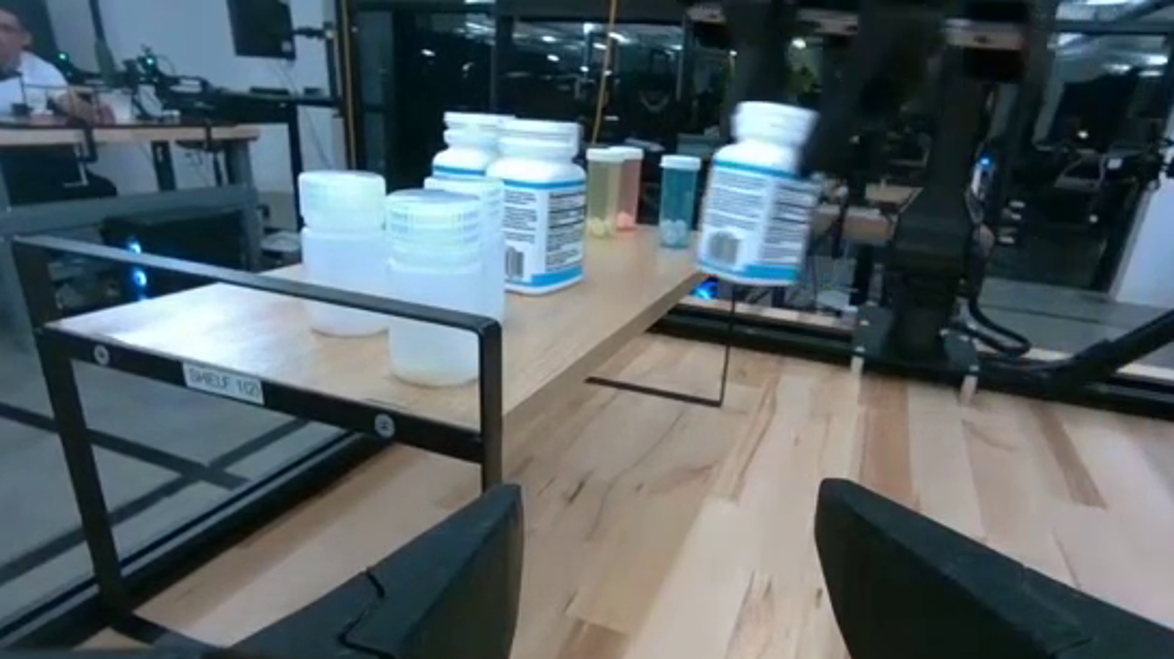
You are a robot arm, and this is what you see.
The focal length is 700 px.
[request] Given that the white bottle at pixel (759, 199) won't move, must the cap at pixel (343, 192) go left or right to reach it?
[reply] Right
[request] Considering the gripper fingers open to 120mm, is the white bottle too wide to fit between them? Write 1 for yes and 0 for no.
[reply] 0
